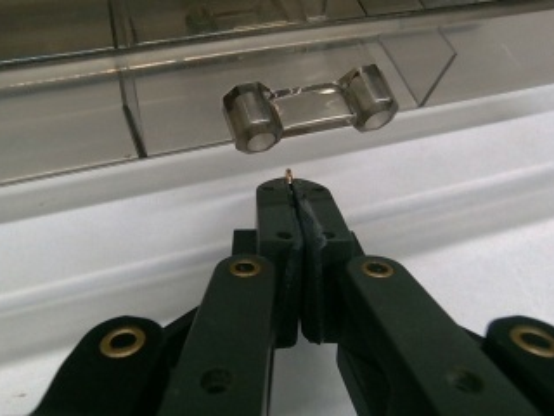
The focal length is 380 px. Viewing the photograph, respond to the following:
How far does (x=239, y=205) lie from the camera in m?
0.117

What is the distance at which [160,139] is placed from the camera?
80mm

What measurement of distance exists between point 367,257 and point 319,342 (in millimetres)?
22

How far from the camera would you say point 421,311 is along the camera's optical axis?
0.061m

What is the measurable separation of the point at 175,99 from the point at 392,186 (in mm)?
80

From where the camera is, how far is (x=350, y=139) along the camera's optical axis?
134 millimetres

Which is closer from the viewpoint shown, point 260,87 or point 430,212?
point 260,87

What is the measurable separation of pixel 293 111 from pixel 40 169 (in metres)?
0.054

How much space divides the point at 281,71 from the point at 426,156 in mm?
80

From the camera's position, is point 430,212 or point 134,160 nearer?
point 134,160

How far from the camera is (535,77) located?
4.14 inches

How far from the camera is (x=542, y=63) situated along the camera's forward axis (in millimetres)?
99

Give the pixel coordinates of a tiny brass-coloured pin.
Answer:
[288,175]

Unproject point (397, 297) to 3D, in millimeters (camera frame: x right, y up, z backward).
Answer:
(20, -15, -64)

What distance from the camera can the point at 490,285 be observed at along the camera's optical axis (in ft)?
0.365

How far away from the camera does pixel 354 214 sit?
0.391ft

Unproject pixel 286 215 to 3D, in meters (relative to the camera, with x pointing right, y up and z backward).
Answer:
(0.002, -0.002, -0.087)

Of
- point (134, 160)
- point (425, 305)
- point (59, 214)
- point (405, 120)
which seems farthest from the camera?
point (405, 120)
